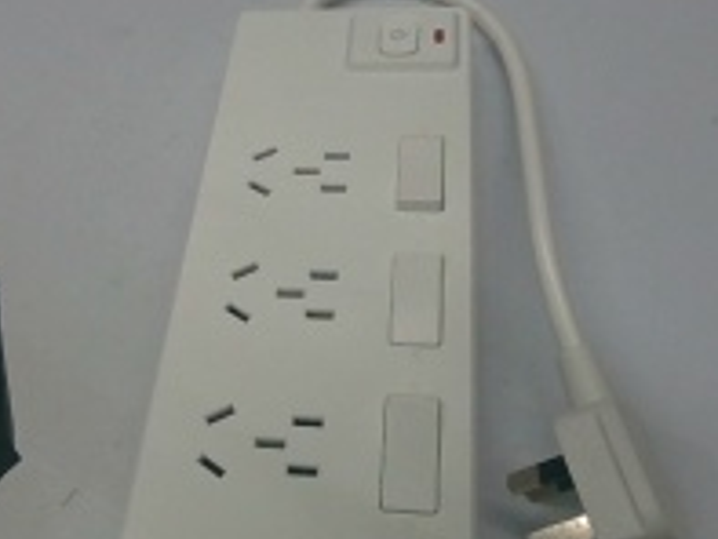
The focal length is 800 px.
larger camera distance the spot at x=555, y=522 or the spot at x=71, y=143: The spot at x=71, y=143.
the spot at x=133, y=427 depth value: 233 millimeters.
camera range to the spot at x=563, y=143: 277 millimeters.
real distance the spot at x=555, y=522 to the spot at x=133, y=427: 122 millimeters.
range to the spot at x=388, y=38: 272 millimeters.
the spot at x=493, y=172 ↔ the spot at x=71, y=143 distance: 157 millimeters.
far object the spot at x=176, y=27 vs the spot at x=493, y=172: The spot at x=176, y=27.
